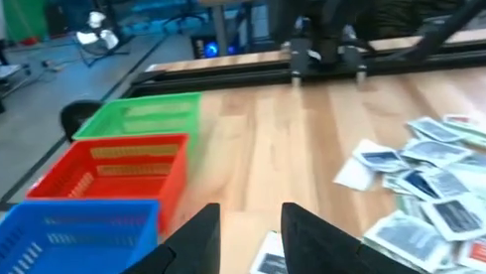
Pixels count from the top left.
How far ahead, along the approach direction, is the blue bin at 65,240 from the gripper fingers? Still 18.5 cm.
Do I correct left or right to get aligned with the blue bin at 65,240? Left.
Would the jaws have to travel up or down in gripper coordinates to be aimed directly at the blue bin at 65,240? It's down.
